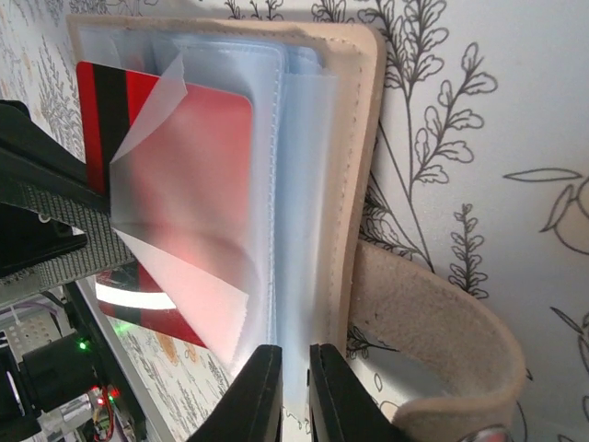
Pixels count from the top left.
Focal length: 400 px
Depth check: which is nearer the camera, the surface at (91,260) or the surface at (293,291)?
the surface at (293,291)
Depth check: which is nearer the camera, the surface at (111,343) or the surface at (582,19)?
the surface at (582,19)
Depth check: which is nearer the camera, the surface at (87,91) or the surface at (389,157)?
the surface at (389,157)
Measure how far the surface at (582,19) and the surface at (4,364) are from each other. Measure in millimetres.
461mm
